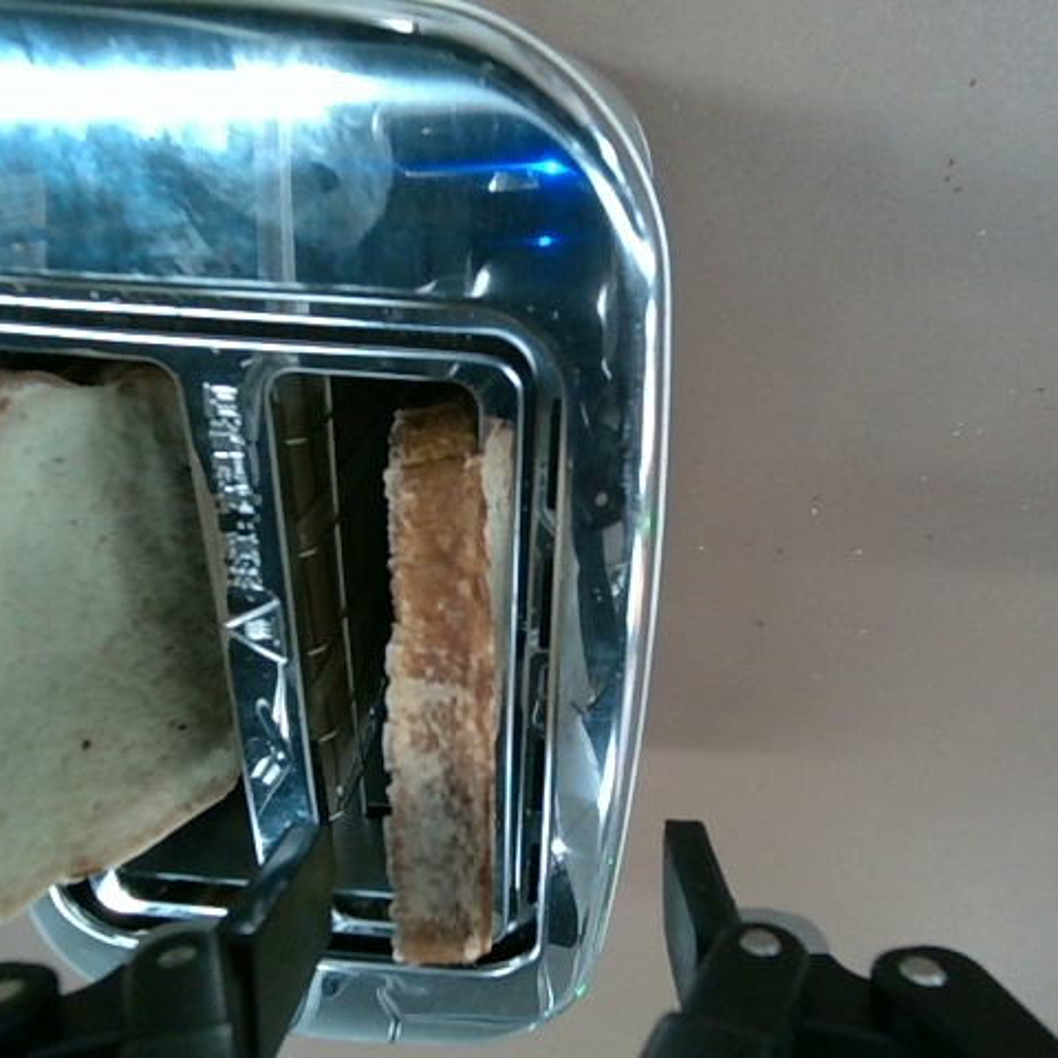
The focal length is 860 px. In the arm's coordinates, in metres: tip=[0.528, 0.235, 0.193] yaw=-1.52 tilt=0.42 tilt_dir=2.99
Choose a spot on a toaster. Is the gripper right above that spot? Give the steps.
Toaster: at (327, 210)
Spot straight below the gripper: (497, 861)
Offset right in the picture ≈ -0.023 m
Offset up in the picture ≈ 0.115 m
Picture right, in the arm's axes = (cos(yaw), sin(yaw)) = (cos(-1.52), sin(-1.52)) = (0.051, -0.999)
Picture up, in the arm's axes = (-sin(yaw), cos(yaw)) = (0.999, 0.051)
Move = offset right × picture right + offset up × picture up = -0.023 × (0.051, -0.999) + 0.115 × (0.999, 0.051) = (0.114, 0.029) m
New position = tip + move = (0.528, 0.235) + (0.114, 0.029) = (0.642, 0.264) m
Length of the move = √(0.114² + 0.029²) = 0.118 m
Lined up (within 0.02 m)? 0.118 ≥ 0.02, so no
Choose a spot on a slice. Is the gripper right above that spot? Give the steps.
Slice: at (38, 715)
Spot straight below the gripper: (497, 861)
Offset right in the picture ≈ -0.079 m
Offset up in the picture ≈ 0.036 m
Picture right, in the arm's axes = (cos(yaw), sin(yaw)) = (cos(-1.52), sin(-1.52)) = (0.051, -0.999)
Picture up, in the arm's axes = (-sin(yaw), cos(yaw)) = (0.999, 0.051)
Move = offset right × picture right + offset up × picture up = -0.079 × (0.051, -0.999) + 0.036 × (0.999, 0.051) = (0.032, 0.081) m
New position = tip + move = (0.528, 0.235) + (0.032, 0.081) = (0.560, 0.316) m
Length of the move = √(0.032² + 0.081²) = 0.087 m
Lined up (within 0.02 m)? 0.087 ≥ 0.02, so no
